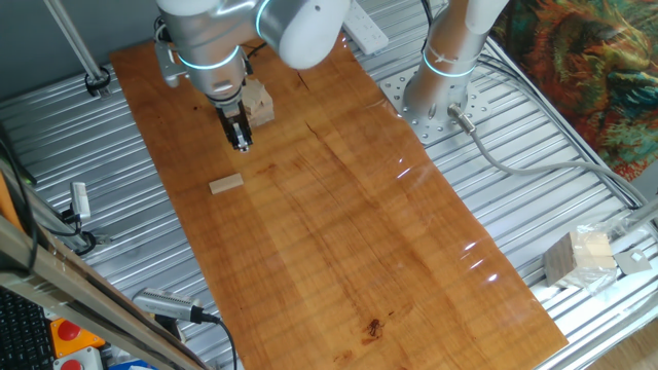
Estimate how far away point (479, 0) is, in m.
0.871
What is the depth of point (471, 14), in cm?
91.0
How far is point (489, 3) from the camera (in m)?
0.883
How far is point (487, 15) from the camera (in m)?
0.919
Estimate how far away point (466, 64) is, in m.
1.046
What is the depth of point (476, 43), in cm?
99.4
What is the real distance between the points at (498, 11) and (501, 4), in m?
0.020
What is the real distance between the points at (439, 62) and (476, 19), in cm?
15.3
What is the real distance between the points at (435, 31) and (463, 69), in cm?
10.8
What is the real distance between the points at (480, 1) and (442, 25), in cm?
12.6
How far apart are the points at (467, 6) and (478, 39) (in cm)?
10.4
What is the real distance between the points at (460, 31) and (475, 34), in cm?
3.2
